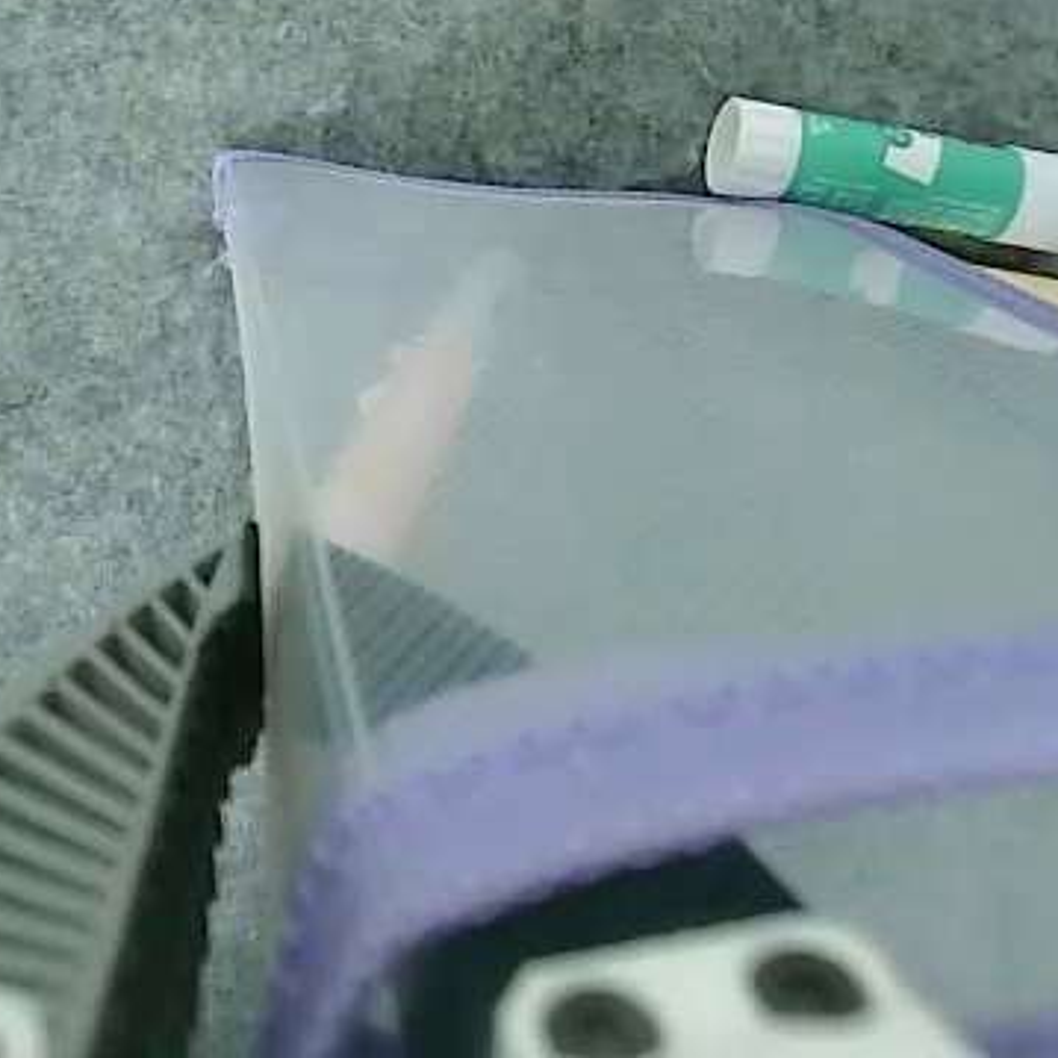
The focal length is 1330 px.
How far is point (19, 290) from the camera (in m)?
0.267
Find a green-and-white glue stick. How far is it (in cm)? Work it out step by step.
Pixel: (909, 172)
Edge pixels: (904, 226), (921, 130)
Size in pixels = √((921 - 904)² + (226 - 130)²) = 97 px
Real size ≈ 2.0 cm
Depth = focal length · real size / size in pixels = 1330 · 2.0 / 97 = 27.4 cm
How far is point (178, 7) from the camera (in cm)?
27.0
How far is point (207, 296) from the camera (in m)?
0.271
